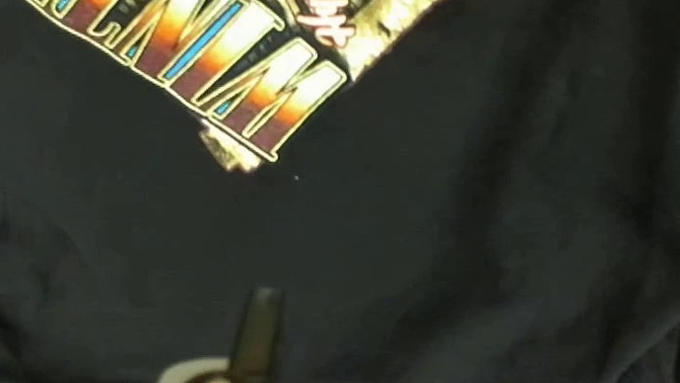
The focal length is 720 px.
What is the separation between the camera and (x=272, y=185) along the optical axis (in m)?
0.264

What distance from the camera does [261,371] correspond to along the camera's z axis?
12.2 centimetres

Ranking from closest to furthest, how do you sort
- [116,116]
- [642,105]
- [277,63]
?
[642,105] → [277,63] → [116,116]

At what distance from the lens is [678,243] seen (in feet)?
0.639

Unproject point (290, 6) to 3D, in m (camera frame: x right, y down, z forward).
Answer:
(-0.016, -0.058, 0.234)

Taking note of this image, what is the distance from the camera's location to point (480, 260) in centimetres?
22.6

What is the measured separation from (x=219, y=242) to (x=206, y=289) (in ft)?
0.079

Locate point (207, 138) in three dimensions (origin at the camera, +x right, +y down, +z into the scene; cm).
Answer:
(-4.8, -1.9, 26.6)

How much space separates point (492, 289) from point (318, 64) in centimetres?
9.1

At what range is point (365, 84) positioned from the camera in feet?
0.769

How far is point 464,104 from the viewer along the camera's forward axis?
0.734ft

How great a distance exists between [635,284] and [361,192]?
9.3 centimetres

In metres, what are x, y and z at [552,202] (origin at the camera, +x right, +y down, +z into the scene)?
(0.061, 0.003, 0.206)

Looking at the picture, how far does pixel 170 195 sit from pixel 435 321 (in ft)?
0.369

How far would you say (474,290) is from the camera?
22.9cm

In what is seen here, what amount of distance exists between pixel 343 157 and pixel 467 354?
0.079m

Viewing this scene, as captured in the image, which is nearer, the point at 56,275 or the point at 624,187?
the point at 624,187

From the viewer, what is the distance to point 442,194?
0.766ft

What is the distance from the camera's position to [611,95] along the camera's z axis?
19.2 centimetres

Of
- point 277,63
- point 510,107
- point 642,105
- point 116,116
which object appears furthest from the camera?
point 116,116

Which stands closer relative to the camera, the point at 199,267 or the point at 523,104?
the point at 523,104

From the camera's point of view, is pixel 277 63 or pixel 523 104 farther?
pixel 277 63

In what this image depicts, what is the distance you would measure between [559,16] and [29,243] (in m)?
0.231
